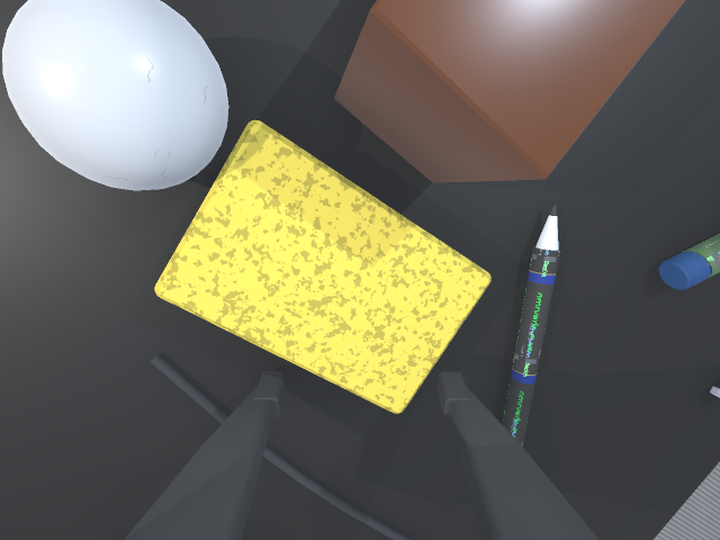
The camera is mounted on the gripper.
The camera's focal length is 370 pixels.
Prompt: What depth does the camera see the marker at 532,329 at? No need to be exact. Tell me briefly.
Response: Depth: 182 millimeters.

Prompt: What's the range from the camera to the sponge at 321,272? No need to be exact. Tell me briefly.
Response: The camera is 140 millimeters from the sponge at 321,272.

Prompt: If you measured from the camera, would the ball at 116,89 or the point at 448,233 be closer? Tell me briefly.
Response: It's the ball at 116,89.

